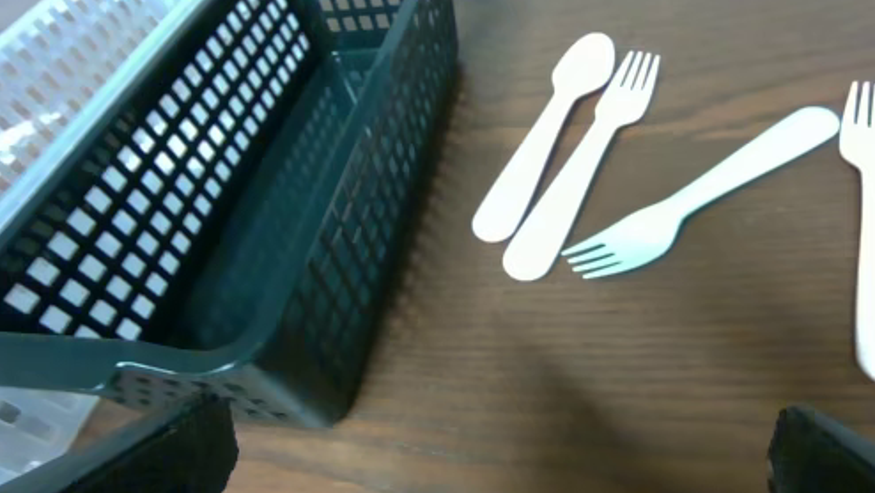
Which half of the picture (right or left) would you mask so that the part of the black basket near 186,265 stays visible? right
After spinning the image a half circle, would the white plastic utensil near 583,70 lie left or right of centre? left
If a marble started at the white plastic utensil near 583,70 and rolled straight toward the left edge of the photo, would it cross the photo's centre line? yes
